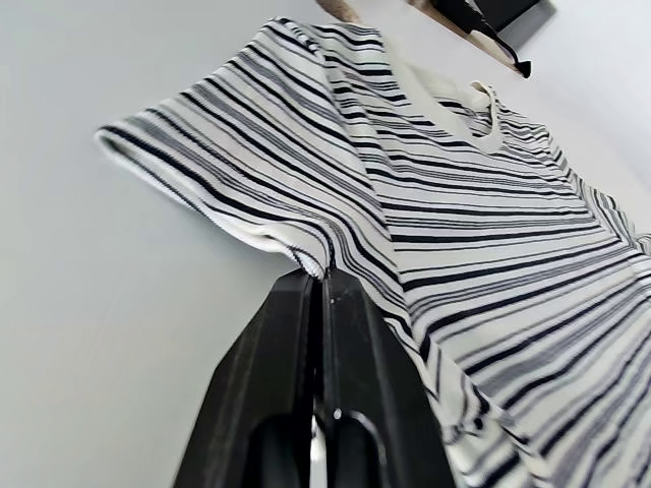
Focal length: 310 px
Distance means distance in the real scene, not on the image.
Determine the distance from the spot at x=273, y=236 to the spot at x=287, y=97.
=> 8.4 centimeters
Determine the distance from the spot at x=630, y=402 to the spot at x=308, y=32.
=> 27.0 centimeters
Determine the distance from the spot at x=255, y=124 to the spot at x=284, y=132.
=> 1.2 centimeters
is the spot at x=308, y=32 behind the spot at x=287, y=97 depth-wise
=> Yes
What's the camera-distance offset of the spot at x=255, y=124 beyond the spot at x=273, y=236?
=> 3.0 centimeters
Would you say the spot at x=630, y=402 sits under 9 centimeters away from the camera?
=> No
